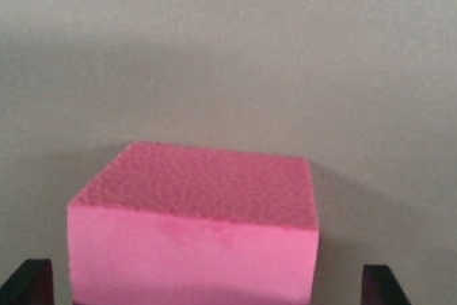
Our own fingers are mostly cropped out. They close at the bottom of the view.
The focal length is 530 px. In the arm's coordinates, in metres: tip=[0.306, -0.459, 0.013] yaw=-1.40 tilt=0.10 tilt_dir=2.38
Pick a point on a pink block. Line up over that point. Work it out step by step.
Pink block: pixel (193, 241)
Going straight down, the gripper lands at: (208, 291)
Gap right in the picture ~ 0.003 m
Gap up in the picture ~ 0.033 m
Picture right, in the arm's axes = (cos(yaw), sin(yaw)) = (cos(-1.40), sin(-1.40)) = (0.170, -0.985)
Picture up, in the arm's axes = (-sin(yaw), cos(yaw)) = (0.985, 0.170)
Move = gap right * picture right + gap up * picture up = 0.003 * (0.170, -0.985) + 0.033 * (0.985, 0.170) = (0.033, 0.003) m
New position = tip + move = (0.306, -0.459) + (0.033, 0.003) = (0.339, -0.456) m
Length of the move = sqrt(0.033**2 + 0.003**2) = 0.033 m
Lined up already (within 0.02 m)? 0.033 >= 0.02, so no
